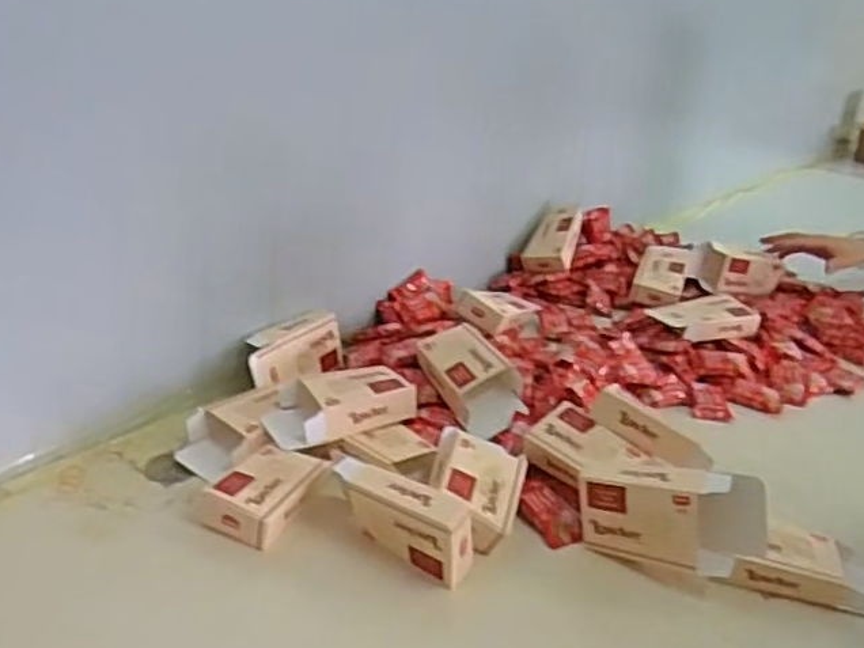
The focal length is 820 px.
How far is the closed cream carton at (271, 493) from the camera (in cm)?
75.4
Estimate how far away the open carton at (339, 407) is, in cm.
84.1
